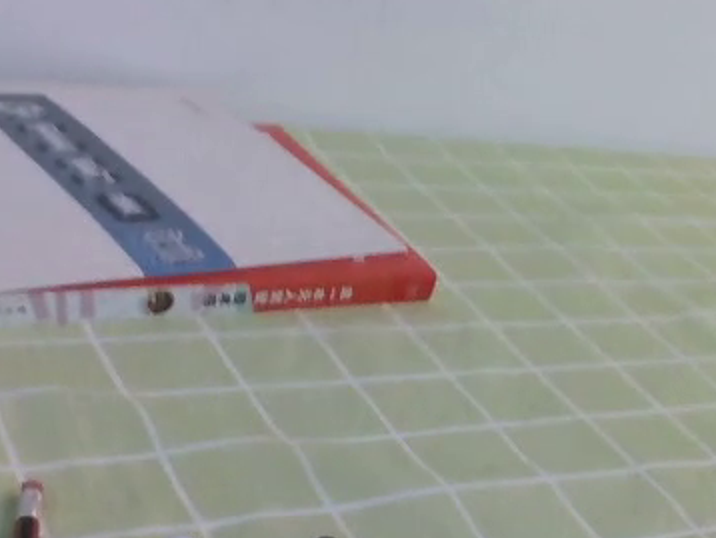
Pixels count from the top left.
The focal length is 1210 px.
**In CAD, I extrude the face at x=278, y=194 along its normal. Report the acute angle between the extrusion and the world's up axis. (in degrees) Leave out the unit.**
1

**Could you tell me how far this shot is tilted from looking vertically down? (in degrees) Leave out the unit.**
65

